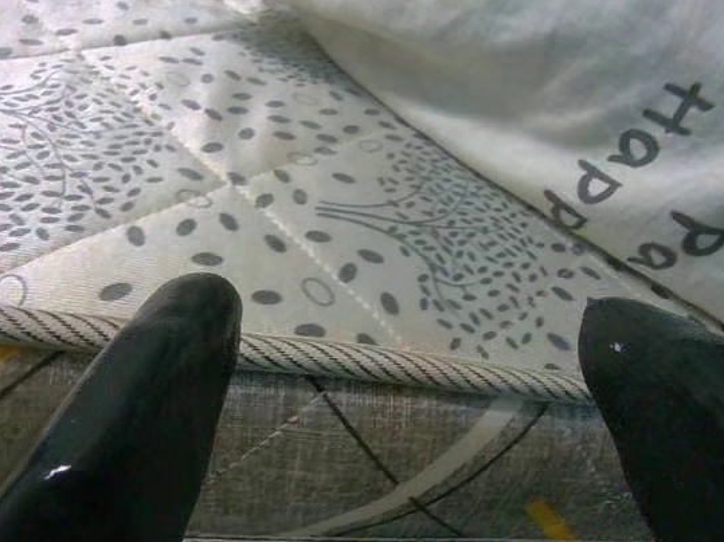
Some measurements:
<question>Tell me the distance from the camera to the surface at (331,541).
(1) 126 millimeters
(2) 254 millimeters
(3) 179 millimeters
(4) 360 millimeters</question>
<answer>(3) 179 millimeters</answer>
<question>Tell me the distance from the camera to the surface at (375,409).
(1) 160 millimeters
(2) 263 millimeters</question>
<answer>(1) 160 millimeters</answer>
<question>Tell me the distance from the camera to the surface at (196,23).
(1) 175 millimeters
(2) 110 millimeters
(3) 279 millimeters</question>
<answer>(3) 279 millimeters</answer>
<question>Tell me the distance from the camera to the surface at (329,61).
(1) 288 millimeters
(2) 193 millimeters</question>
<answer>(1) 288 millimeters</answer>
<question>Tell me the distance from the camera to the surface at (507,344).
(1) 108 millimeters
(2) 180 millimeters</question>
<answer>(2) 180 millimeters</answer>
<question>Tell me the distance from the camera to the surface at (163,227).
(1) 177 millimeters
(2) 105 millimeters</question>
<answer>(1) 177 millimeters</answer>
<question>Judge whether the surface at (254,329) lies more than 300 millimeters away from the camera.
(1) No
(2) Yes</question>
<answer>(1) No</answer>
